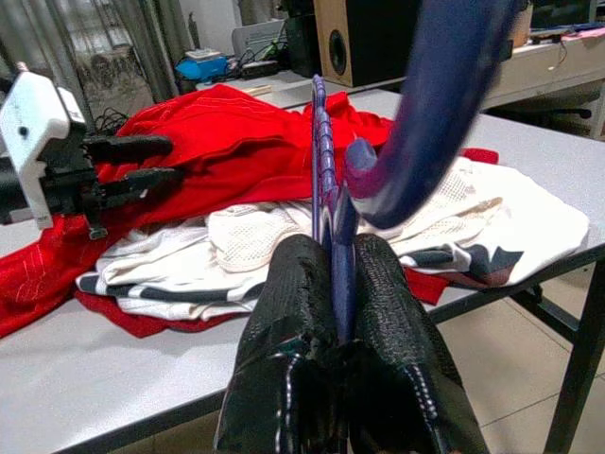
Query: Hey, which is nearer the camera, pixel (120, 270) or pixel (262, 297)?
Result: Pixel (262, 297).
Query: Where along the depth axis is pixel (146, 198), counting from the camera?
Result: 336 millimetres.
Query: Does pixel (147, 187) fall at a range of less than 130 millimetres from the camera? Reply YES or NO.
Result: NO.
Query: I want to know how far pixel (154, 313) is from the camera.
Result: 276 millimetres.
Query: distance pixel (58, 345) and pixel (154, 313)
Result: 86 millimetres.
